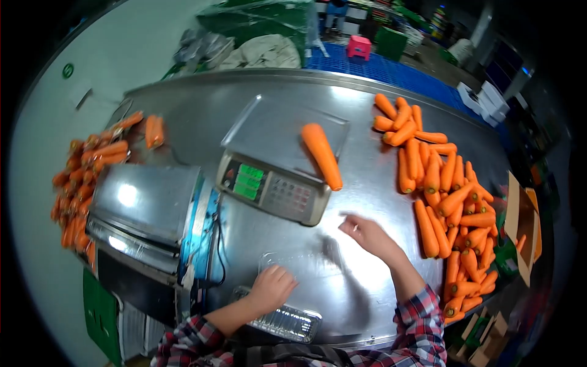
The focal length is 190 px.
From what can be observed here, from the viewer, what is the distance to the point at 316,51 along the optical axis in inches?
77.11

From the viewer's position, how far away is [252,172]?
524mm

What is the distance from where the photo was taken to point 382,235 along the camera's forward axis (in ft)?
1.06

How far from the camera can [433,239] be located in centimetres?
46.7

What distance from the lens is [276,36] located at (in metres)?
1.31

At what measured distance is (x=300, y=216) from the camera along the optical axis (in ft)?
1.67

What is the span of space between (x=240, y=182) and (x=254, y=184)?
42 mm

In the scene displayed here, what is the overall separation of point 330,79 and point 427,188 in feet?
2.13

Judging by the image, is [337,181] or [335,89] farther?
[335,89]

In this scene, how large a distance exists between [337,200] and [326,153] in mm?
181

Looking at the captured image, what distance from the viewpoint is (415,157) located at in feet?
1.85

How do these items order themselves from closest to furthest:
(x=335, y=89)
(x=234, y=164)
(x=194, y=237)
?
(x=194, y=237)
(x=234, y=164)
(x=335, y=89)

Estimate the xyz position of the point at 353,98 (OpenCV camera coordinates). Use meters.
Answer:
(0.250, -0.377, 0.745)

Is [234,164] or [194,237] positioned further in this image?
[234,164]

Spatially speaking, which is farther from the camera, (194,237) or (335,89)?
(335,89)

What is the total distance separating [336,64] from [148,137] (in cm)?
210.5

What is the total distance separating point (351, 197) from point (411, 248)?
0.27 metres

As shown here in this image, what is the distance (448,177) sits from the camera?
0.51m

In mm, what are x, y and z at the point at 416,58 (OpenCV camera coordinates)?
(1802, -1902, 1946)

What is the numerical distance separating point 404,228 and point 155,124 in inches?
40.71

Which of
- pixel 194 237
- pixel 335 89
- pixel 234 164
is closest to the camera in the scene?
pixel 194 237

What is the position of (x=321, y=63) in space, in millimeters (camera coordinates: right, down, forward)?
(291, -1421, 1880)

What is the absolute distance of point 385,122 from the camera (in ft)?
2.10
